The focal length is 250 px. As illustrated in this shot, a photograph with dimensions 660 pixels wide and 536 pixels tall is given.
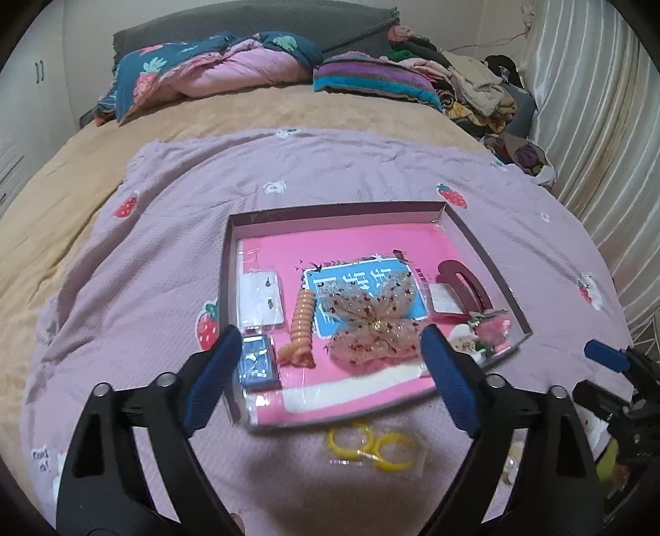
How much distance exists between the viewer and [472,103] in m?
1.227

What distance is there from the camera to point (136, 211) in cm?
30.2

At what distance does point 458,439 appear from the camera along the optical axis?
0.555ft

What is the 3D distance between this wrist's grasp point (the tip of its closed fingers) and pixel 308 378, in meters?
0.101

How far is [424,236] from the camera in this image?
342 mm

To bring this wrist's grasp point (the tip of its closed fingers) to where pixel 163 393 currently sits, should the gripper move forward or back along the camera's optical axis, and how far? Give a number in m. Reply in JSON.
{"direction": "back", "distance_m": 0.071}

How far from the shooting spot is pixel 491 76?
1.173 m

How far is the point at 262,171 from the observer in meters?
0.396

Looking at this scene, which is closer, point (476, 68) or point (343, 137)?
point (343, 137)

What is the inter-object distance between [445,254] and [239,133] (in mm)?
495

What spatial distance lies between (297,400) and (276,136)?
0.496 m

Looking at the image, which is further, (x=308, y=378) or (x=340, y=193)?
(x=340, y=193)

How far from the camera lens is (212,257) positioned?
0.274m

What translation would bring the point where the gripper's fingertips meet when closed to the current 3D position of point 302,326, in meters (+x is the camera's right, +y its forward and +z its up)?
(-0.024, 0.088, -0.021)

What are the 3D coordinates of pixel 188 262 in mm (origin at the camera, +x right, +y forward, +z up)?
(-163, 263, 1)

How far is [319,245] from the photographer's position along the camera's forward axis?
309 mm

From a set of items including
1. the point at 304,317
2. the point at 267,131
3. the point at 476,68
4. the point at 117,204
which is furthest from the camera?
the point at 476,68

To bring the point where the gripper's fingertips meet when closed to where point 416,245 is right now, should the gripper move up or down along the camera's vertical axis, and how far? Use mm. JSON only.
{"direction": "up", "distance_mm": 58}

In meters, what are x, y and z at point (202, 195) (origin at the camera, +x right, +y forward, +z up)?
(-0.193, 0.343, 0.103)

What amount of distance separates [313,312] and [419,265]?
14.7 cm

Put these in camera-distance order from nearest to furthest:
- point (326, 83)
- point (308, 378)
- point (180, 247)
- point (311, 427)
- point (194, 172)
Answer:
point (311, 427) → point (308, 378) → point (180, 247) → point (194, 172) → point (326, 83)

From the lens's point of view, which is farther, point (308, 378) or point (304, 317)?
point (304, 317)

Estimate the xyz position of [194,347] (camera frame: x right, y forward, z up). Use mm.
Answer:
(-127, 207, -80)

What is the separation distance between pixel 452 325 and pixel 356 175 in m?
0.291

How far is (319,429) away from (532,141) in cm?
198.7

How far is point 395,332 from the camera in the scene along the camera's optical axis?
21.5cm

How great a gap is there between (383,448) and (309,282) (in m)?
0.181
